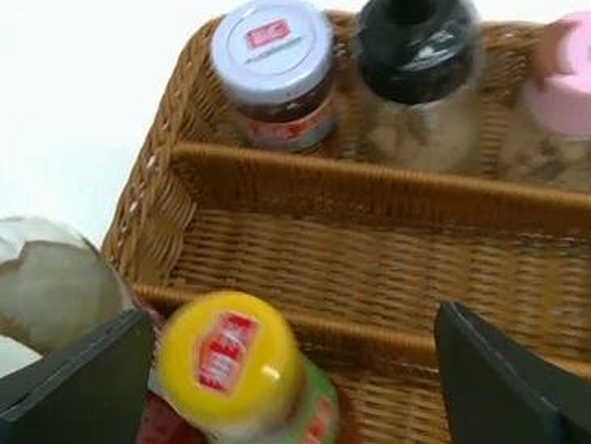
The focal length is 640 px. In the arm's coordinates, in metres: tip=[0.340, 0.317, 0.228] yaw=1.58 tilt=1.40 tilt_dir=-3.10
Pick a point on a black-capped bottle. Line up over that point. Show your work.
Black-capped bottle: pixel (413, 64)
Spot straight below the gripper: (300, 336)
Offset right in the image ≈ 0.037 m
Offset up in the image ≈ 0.153 m
Image right, in the arm's axes = (cos(yaw), sin(yaw)) = (cos(1.58), sin(1.58)) = (-0.009, 1.000)
Image up, in the arm's axes = (-sin(yaw), cos(yaw)) = (-1.000, -0.009)
Move = offset right × image right + offset up × image up = 0.037 × (-0.009, 1.000) + 0.153 × (-1.000, -0.009) = (-0.153, 0.036) m
Target = tip + move = (0.340, 0.317) + (-0.153, 0.036) = (0.187, 0.353) m
Distance to move = √((-0.153)² + 0.036²) = 0.157 m
Lined up before moving (within 0.02 m)? 0.157 ≥ 0.02, so no
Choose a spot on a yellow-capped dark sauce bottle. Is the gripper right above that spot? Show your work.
Yellow-capped dark sauce bottle: pixel (266, 415)
Spot straight below the gripper: (300, 336)
Offset right in the image ≈ -0.008 m
Offset up in the image ≈ -0.019 m
Image right, in the arm's axes = (cos(yaw), sin(yaw)) = (cos(1.58), sin(1.58)) = (-0.009, 1.000)
Image up, in the arm's axes = (-sin(yaw), cos(yaw)) = (-1.000, -0.009)
Move = offset right × image right + offset up × image up = -0.008 × (-0.009, 1.000) + (-0.019) × (-1.000, -0.009) = (0.019, -0.008) m
Target = tip + move = (0.340, 0.317) + (0.019, -0.008) = (0.359, 0.309) m
Distance to move = √(0.019² + (-0.008)²) = 0.021 m
Lined up (within 0.02 m)? 0.021 ≥ 0.02, so no
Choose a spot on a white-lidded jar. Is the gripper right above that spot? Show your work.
White-lidded jar: pixel (272, 72)
Spot straight below the gripper: (300, 336)
Offset right in the image ≈ -0.030 m
Offset up in the image ≈ 0.168 m
Image right, in the arm's axes = (cos(yaw), sin(yaw)) = (cos(1.58), sin(1.58)) = (-0.009, 1.000)
Image up, in the arm's axes = (-sin(yaw), cos(yaw)) = (-1.000, -0.009)
Move = offset right × image right + offset up × image up = -0.030 × (-0.009, 1.000) + 0.168 × (-1.000, -0.009) = (-0.168, -0.032) m
Target = tip + move = (0.340, 0.317) + (-0.168, -0.032) = (0.172, 0.285) m
Distance to move = √((-0.168)² + (-0.032)²) = 0.171 m
Lined up (within 0.02 m)? 0.171 ≥ 0.02, so no
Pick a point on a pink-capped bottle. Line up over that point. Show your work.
Pink-capped bottle: pixel (583, 96)
Spot straight below the gripper: (300, 336)
Offset right in the image ≈ 0.106 m
Offset up in the image ≈ 0.127 m
Image right, in the arm's axes = (cos(yaw), sin(yaw)) = (cos(1.58), sin(1.58)) = (-0.009, 1.000)
Image up, in the arm's axes = (-sin(yaw), cos(yaw)) = (-1.000, -0.009)
Move = offset right × image right + offset up × image up = 0.106 × (-0.009, 1.000) + 0.127 × (-1.000, -0.009) = (-0.128, 0.105) m
Target = tip + move = (0.340, 0.317) + (-0.128, 0.105) = (0.212, 0.422) m
Distance to move = √((-0.128)² + 0.105²) = 0.166 m
Lined up before moving (within 0.02 m)? 0.166 ≥ 0.02, so no
